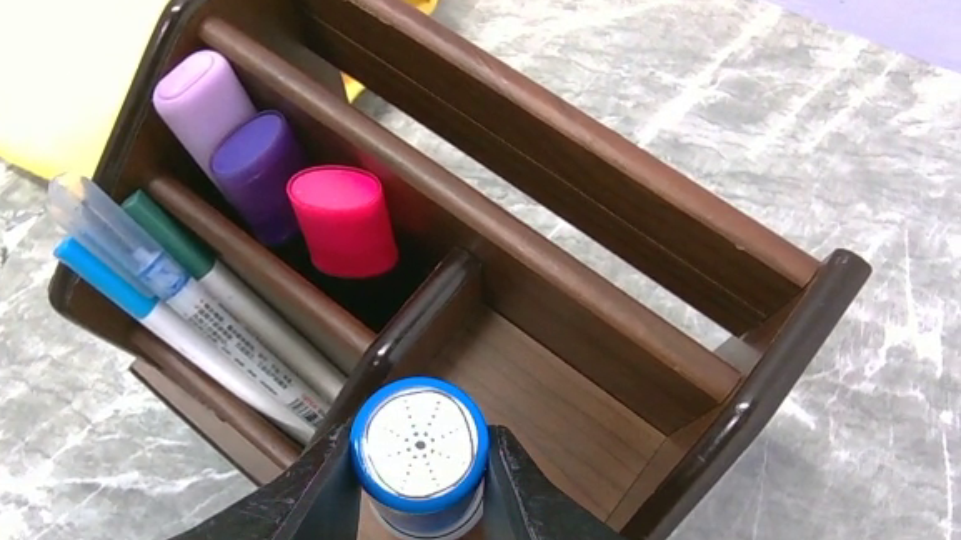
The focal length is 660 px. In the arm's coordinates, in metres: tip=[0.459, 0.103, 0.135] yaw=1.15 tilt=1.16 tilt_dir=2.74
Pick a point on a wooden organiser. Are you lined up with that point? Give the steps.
Wooden organiser: pixel (633, 414)
Spot straight below the gripper: (420, 441)
Error right in the image ≈ 0.058 m
Error up in the image ≈ 0.014 m
Image right, in the arm's axes = (cos(yaw), sin(yaw)) = (cos(1.15), sin(1.15)) = (0.408, 0.913)
Image up, in the arm's axes = (-sin(yaw), cos(yaw)) = (-0.913, 0.408)
Move = error right × image right + error up × image up = 0.058 × (0.408, 0.913) + 0.014 × (-0.913, 0.408) = (0.011, 0.059) m
Goal = tip + move = (0.459, 0.103) + (0.011, 0.059) = (0.470, 0.162) m
Length of the move = √(0.011² + 0.059²) = 0.060 m
Lined up (within 0.02 m)? 0.060 ≥ 0.02, so no
